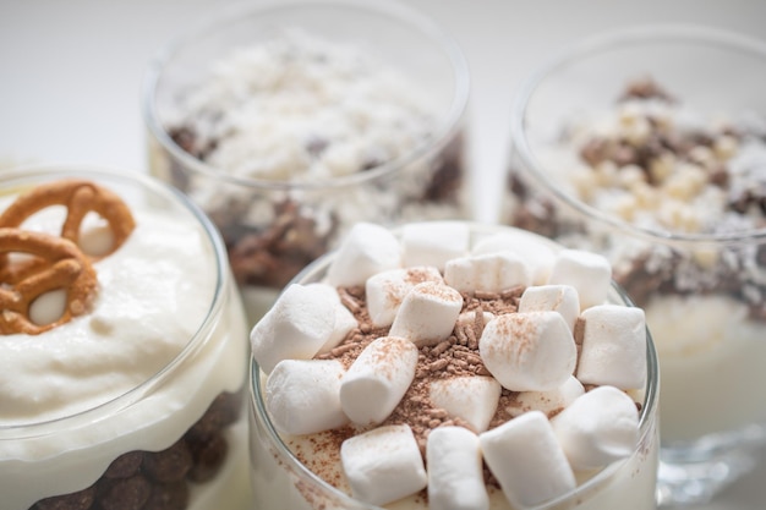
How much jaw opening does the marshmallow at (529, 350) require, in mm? 19 mm
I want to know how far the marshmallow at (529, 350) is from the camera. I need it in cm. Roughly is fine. 29 cm
